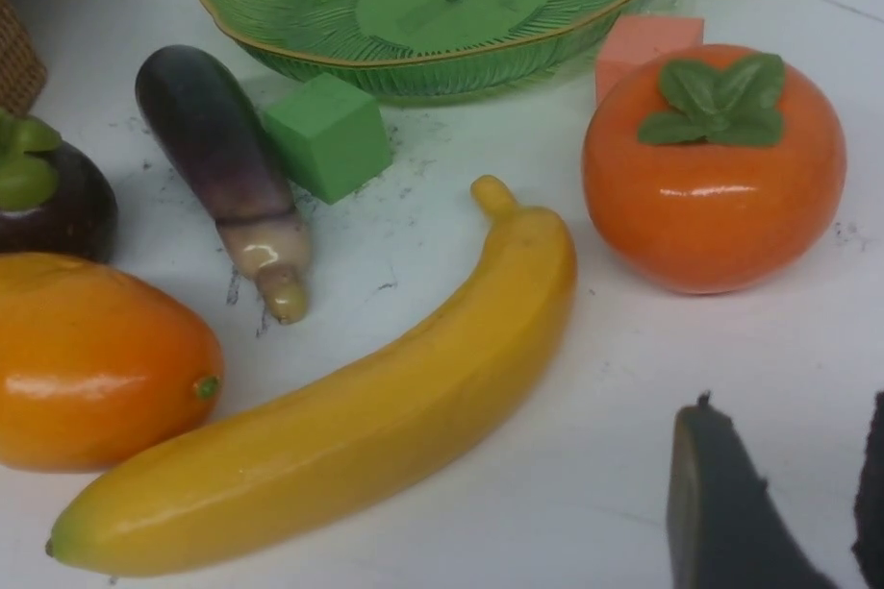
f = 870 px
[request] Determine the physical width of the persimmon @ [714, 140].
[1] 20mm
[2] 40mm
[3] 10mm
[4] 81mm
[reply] 4
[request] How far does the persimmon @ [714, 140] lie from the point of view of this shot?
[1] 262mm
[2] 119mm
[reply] 1
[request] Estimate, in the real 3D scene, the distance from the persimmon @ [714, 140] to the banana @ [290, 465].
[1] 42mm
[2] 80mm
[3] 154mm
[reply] 3
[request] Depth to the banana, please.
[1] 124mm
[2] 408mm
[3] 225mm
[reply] 3
